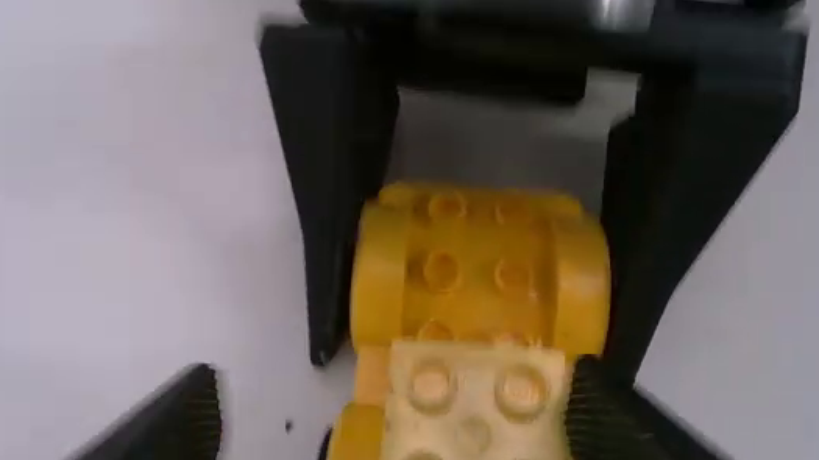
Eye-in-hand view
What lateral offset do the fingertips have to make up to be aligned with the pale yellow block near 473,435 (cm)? right: 1.3
